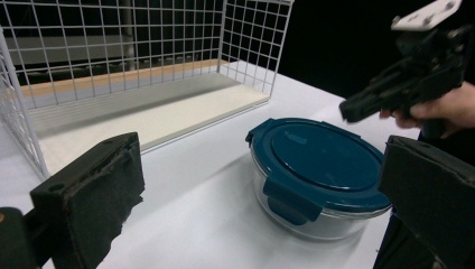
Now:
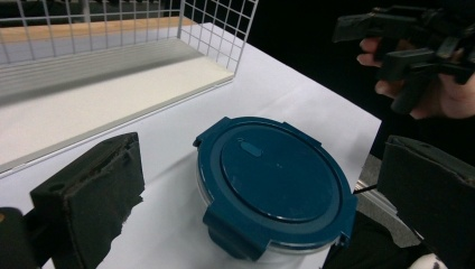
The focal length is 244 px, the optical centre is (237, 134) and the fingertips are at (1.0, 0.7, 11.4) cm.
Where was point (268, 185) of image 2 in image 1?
[316, 163]
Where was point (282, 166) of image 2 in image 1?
[326, 150]
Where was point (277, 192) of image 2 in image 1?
[326, 168]
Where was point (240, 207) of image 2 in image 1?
[294, 178]
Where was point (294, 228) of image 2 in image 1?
[346, 194]
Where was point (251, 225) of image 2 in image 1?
[307, 190]
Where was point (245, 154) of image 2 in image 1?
[292, 142]
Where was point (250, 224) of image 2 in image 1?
[306, 190]
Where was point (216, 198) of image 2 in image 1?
[273, 171]
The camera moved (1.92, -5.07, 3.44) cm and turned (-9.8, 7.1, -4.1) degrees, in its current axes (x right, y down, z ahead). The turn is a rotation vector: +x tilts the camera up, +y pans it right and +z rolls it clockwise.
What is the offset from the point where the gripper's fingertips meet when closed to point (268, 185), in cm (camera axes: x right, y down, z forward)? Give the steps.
In image 1: (316, 163)
Lens distortion: small
Corrected for the turn = (316, 163) rotated by (9.8, -7.1, 4.1) degrees = (283, 125)
Parallax in y = 125 - 185 = -60 px
Pixels from centre = 125 - 134 = -9 px
Depth = (focal length * move down - pixels from centre * move ahead) / parallax = (244 * (-5.07) - (-9) * 3.44) / (-60) = (-1237.08 - (-30.96)) / (-60) = -1206.12 / (-60) = 20.1 cm
Right of the camera = (x - centre x) * depth / focal length = (268 - 237) * 20.1 / 244 = 2.6 cm
Down from the camera = (y - centre y) * depth / focal length = (185 - 134) * 20.1 / 244 = 4.2 cm
From the fingertips = (right, down, depth) - fingertips = (2.6, 4.2, 20.1) - (1.0, 0.7, 11.4) = (1.6, 3.5, 8.7) cm
Would the fingertips close on that exact spot? no
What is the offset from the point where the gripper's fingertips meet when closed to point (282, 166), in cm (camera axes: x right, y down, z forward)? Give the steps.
In image 1: (326, 150)
Lens distortion: small
Corrected for the turn = (326, 150) rotated by (9.8, -7.1, 4.1) degrees = (293, 113)
Parallax in y = 113 - 166 = -53 px
Pixels from centre = 113 - 134 = -21 px
Depth = (focal length * move down - pixels from centre * move ahead) / parallax = (244 * (-5.07) - (-21) * 3.44) / (-53) = (-1237.08 - (-72.24)) / (-53) = -1164.84 / (-53) = 22.0 cm
Right of the camera = (x - centre x) * depth / focal length = (282 - 237) * 22.0 / 244 = 4.1 cm
Down from the camera = (y - centre y) * depth / focal length = (166 - 134) * 22.0 / 244 = 2.9 cm
From the fingertips = (right, down, depth) - fingertips = (4.1, 2.9, 22.0) - (1.0, 0.7, 11.4) = (3.1, 2.2, 10.6) cm
Would the fingertips close on that exact spot? no
